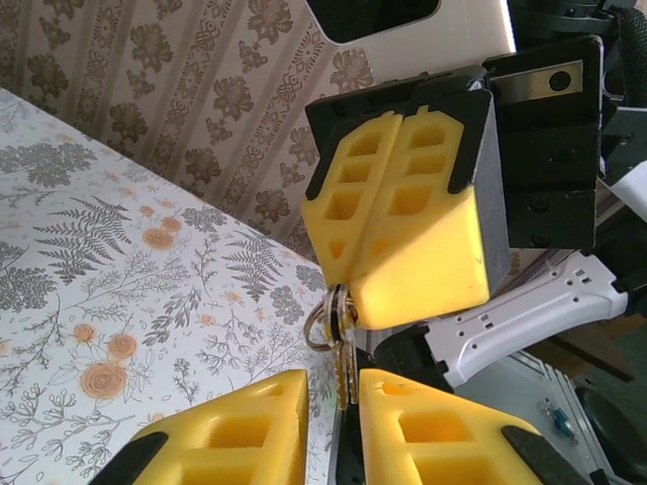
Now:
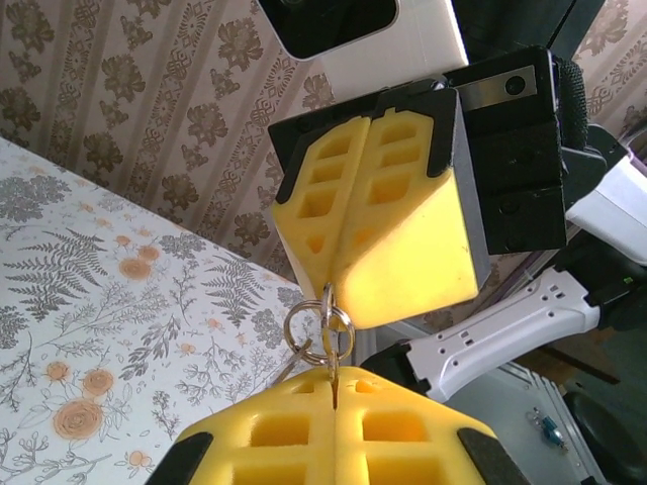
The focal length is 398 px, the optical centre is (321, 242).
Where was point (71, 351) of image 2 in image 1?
[97, 314]
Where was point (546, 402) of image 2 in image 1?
[558, 394]
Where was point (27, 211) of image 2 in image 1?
[55, 177]
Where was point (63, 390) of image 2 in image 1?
[89, 351]
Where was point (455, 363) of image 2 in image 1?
[474, 346]
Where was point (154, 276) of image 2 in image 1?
[176, 247]
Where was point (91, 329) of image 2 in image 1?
[116, 295]
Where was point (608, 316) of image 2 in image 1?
[636, 303]
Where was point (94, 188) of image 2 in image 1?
[119, 158]
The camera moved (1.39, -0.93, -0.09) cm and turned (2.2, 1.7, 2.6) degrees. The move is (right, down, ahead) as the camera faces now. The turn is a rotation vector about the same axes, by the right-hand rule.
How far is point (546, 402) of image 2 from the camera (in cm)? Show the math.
In image 1: (558, 394)
Lens distortion: small
With the camera's turn undone = (558, 394) rotated by (-2.2, -1.7, -2.6) degrees = (553, 398)
Shift in x = 553 − 546 = 7 px, too small to triangulate
Depth ≈ 82.1 cm
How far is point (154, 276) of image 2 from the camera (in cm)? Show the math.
In image 1: (176, 247)
Lens distortion: small
With the camera's turn undone = (176, 247) rotated by (-2.2, -1.7, -2.6) degrees = (163, 269)
Shift in x = 163 − 154 = 9 px, too small to triangulate
Depth ≈ 54.2 cm
